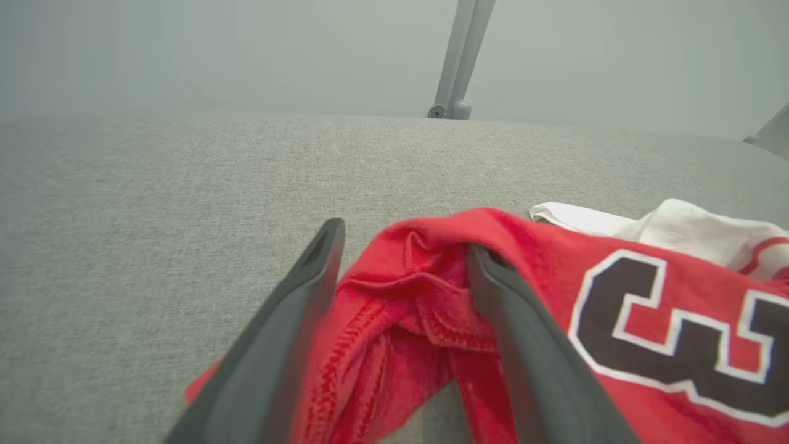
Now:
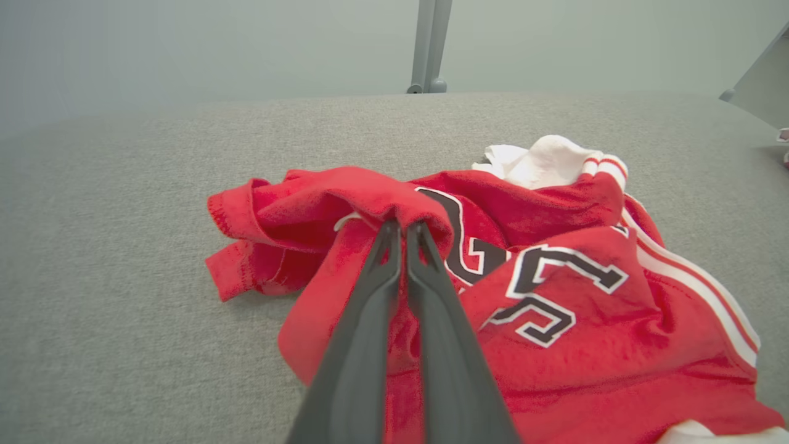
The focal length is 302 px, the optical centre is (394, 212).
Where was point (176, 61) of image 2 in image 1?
[177, 57]
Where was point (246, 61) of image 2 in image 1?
[257, 65]
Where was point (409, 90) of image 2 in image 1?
[432, 110]
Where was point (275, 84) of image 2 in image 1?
[286, 92]
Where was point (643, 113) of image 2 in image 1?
[708, 165]
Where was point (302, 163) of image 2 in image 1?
[330, 209]
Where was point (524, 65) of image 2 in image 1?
[553, 94]
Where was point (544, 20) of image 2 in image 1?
[581, 49]
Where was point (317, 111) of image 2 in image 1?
[345, 134]
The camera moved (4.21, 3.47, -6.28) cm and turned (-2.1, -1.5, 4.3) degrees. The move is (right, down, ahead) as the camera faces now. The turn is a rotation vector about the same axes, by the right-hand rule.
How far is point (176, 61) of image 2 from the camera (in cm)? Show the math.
Same point in image 1: (177, 57)
Lens distortion: small
Without the rotation = (177, 57) rotated by (2.1, 1.5, -4.3) degrees = (174, 62)
Disparity in x = 174 - 176 = -2 px, too small to triangulate
Depth by eye ≈ 53.2 cm
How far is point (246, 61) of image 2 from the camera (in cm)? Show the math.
Same point in image 1: (257, 65)
Lens distortion: small
Without the rotation = (257, 65) rotated by (2.1, 1.5, -4.3) degrees = (253, 63)
Disparity in x = 253 - 246 = 7 px, too small to triangulate
Depth by eye ≈ 55.8 cm
